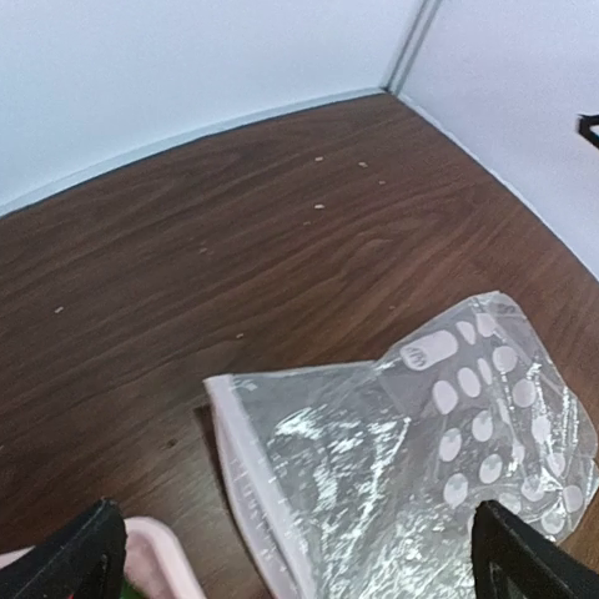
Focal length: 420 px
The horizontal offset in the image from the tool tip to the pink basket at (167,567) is 6 cm left.
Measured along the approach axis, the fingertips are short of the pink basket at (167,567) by 4 cm.
